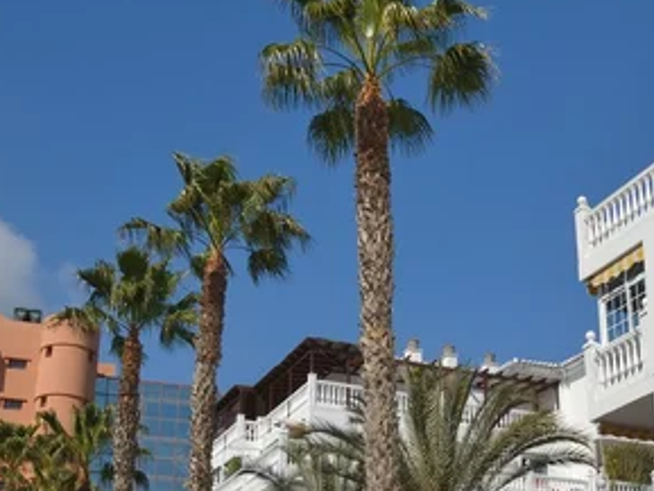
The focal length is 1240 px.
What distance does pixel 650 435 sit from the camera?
31586mm

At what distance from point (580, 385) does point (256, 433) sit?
10.9 m

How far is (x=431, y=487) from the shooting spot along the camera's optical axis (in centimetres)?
2322

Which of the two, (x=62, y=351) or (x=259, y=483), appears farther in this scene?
(x=62, y=351)

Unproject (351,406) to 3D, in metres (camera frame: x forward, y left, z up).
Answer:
(28.72, -0.58, -3.75)

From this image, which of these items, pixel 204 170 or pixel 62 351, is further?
pixel 62 351

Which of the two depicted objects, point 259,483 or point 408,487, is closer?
point 408,487

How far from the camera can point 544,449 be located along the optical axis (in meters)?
37.7

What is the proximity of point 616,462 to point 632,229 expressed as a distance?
34.3ft

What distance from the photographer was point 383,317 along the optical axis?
1829 centimetres

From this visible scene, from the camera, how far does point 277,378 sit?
45.0 m

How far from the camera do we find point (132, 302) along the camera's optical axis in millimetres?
32386

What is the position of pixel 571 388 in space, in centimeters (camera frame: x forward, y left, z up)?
(4065, -813, -474)

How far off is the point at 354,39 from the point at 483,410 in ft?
25.8

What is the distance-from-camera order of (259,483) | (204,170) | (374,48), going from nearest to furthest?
(374,48), (204,170), (259,483)

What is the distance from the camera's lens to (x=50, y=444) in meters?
45.2

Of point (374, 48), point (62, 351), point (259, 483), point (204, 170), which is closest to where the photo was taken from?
point (374, 48)

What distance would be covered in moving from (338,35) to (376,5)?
0.80 m

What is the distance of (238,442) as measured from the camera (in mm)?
41998

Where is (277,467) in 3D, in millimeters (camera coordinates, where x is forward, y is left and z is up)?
(36498, 1478, -6575)

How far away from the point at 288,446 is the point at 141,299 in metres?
5.48

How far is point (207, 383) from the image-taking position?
27510 millimetres

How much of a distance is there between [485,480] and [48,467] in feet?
80.2
